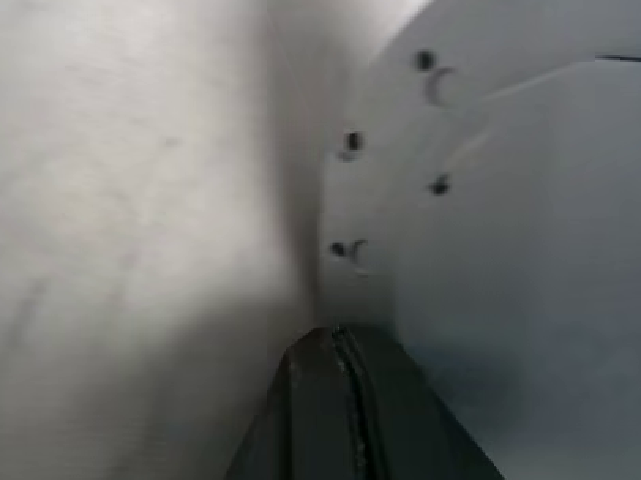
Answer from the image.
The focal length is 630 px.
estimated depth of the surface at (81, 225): 3in
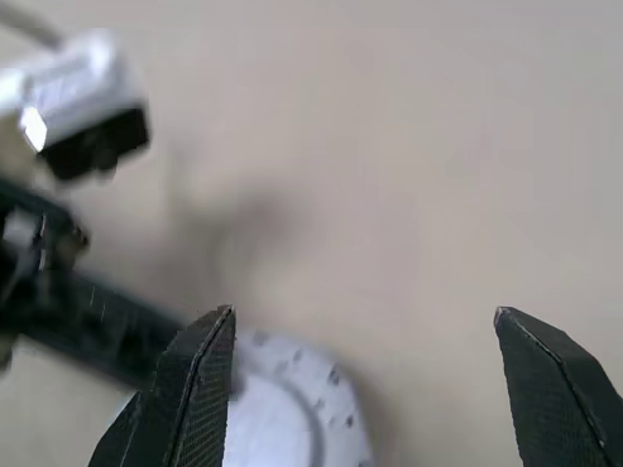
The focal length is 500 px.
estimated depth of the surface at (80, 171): 7in
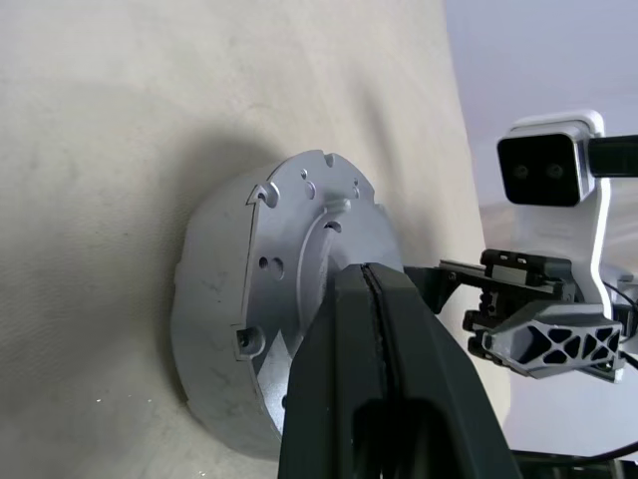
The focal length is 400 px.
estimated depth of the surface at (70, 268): 4in
